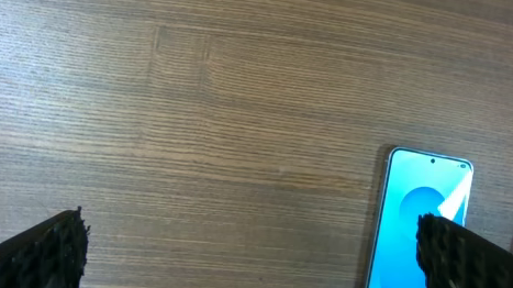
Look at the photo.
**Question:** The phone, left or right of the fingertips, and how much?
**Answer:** Right 5.2 inches.

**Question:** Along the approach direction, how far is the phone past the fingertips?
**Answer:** Approximately 5.9 inches.

